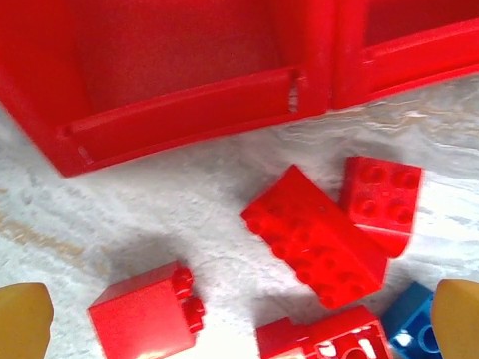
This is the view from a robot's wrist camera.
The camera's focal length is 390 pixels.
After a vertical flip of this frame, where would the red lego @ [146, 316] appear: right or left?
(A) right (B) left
(B)
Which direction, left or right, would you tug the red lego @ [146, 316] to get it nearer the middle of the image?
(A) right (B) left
(A)
